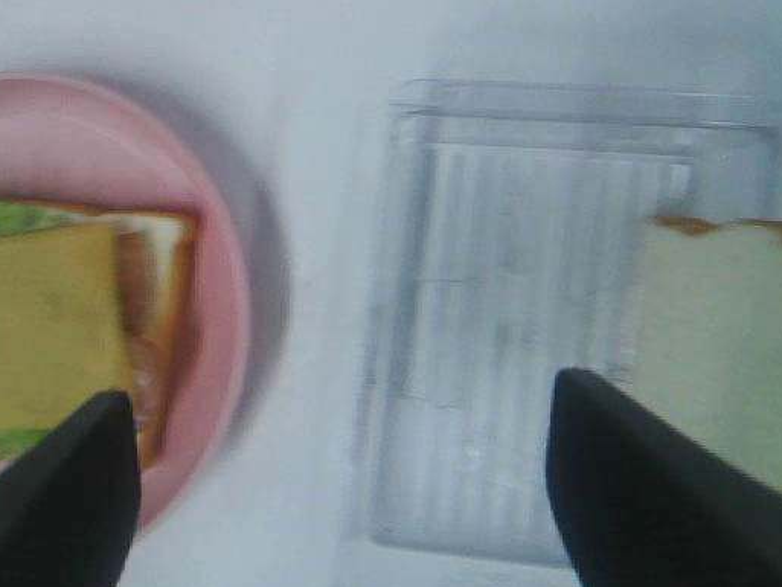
Q: With respect to the gripper, is the sandwich near [0, 311] located on the left or on the right?
a. right
b. left
A: b
Q: Work out how far the gripper fingertips are from the plate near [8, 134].
a. 13.8 centimeters
b. 106.9 centimeters
c. 54.0 centimeters
d. 27.3 centimeters
A: d
Q: you're the gripper. is the cheese near [25, 337] less than 12 centimeters from your fingertips?
a. No
b. Yes
A: a
